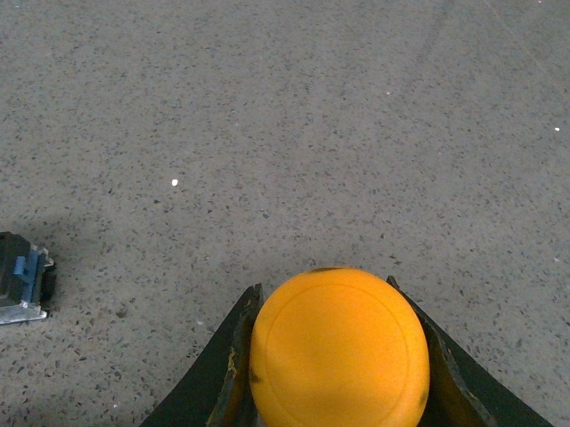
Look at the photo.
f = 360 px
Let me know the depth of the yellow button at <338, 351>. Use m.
Approx. 0.071 m
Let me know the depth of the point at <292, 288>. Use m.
Approx. 0.080 m
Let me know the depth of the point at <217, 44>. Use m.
Approx. 0.288 m
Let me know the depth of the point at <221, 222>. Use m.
Approx. 0.200 m
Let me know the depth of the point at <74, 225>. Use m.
Approx. 0.188 m
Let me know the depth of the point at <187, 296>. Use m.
Approx. 0.176 m
